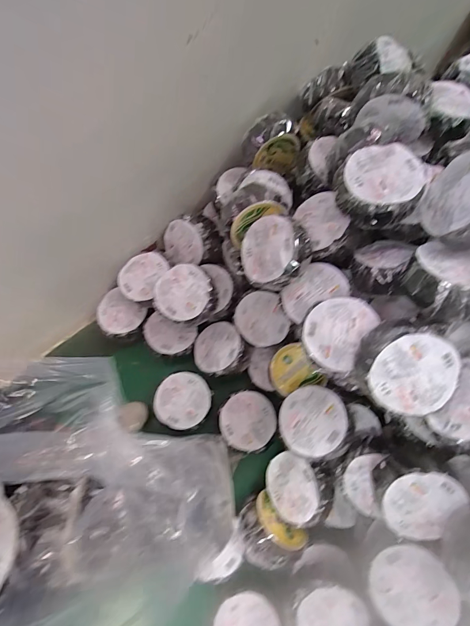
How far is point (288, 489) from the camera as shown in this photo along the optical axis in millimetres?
833

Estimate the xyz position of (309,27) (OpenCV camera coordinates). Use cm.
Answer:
(18.2, -70.2, 81.1)

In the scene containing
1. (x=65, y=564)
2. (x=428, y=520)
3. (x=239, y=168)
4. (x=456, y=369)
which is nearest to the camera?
(x=65, y=564)

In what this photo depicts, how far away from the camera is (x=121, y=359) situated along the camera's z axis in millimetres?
1097

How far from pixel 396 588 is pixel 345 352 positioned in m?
0.49

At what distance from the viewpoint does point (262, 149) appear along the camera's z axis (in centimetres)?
92.7

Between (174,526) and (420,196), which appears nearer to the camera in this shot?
(174,526)

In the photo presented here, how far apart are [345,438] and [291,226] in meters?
0.50

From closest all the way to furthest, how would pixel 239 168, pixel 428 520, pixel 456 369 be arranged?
pixel 456 369 → pixel 428 520 → pixel 239 168

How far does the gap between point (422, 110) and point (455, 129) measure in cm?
15.5

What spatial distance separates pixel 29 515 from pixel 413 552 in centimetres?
72.8

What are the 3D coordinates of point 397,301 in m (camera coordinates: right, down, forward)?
(0.392, -0.029, 0.797)

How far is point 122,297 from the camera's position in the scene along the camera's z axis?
1.06 meters

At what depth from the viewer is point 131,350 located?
108.5 cm

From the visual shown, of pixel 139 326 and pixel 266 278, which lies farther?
pixel 139 326

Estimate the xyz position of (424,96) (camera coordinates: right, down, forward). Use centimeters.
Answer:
(41.7, -47.6, 72.4)

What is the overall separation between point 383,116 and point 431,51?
0.83 meters

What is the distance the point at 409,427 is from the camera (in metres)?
0.72

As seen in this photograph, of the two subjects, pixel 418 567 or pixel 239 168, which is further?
pixel 239 168

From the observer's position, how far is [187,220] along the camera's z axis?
0.99 m

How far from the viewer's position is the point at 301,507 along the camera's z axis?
2.612ft

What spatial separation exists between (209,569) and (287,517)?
234 millimetres

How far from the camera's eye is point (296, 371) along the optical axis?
0.90 m
